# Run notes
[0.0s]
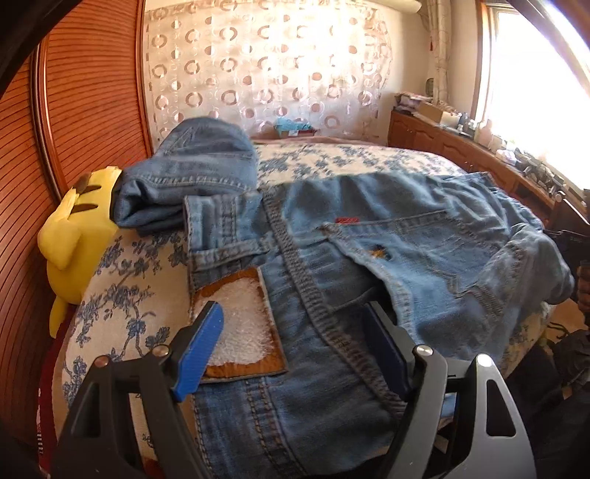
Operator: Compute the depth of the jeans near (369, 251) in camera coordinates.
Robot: 15.9 centimetres
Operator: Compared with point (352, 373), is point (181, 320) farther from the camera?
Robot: yes
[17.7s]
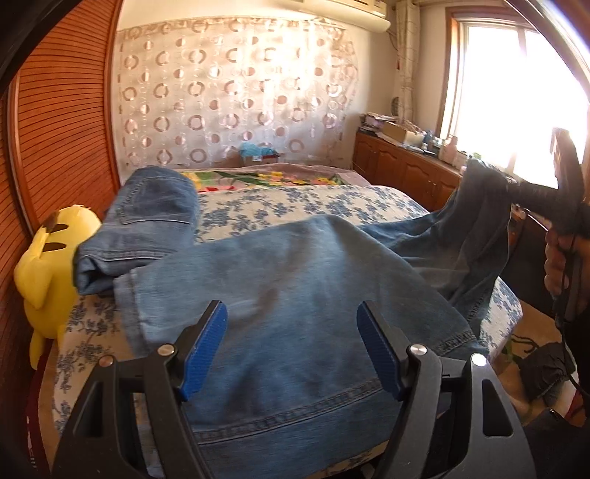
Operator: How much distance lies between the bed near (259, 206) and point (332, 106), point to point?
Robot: 197.2 centimetres
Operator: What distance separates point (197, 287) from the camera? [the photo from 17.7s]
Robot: 19.2 centimetres
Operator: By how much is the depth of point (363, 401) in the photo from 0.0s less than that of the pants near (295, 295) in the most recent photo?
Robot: 12.0 centimetres
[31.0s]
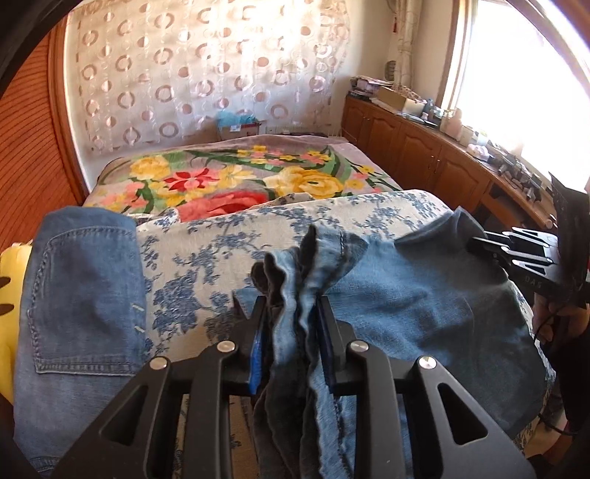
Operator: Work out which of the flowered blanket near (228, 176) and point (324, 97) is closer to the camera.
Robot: the flowered blanket near (228, 176)
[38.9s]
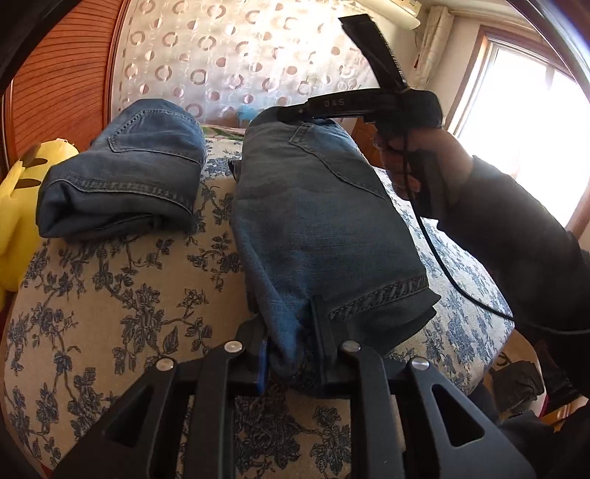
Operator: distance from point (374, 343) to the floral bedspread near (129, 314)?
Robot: 16.8 centimetres
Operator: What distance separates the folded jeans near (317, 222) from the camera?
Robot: 13.7 centimetres
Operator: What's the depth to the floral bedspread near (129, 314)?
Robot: 12.3 centimetres
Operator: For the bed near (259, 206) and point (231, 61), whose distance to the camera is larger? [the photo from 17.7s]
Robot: point (231, 61)
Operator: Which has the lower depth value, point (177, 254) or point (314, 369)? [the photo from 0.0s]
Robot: point (314, 369)
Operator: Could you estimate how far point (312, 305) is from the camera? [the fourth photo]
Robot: 10.9 centimetres
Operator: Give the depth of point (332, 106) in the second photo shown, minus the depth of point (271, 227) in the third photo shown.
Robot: 159.7 centimetres
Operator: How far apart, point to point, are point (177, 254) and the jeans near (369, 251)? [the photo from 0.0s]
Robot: 16.5 centimetres
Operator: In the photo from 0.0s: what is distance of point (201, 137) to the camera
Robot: 31.3 centimetres
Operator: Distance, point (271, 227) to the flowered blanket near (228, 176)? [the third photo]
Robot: 69.4 centimetres
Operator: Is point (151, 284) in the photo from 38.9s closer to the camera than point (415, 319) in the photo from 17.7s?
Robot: yes
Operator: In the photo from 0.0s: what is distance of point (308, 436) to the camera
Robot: 6.5 centimetres
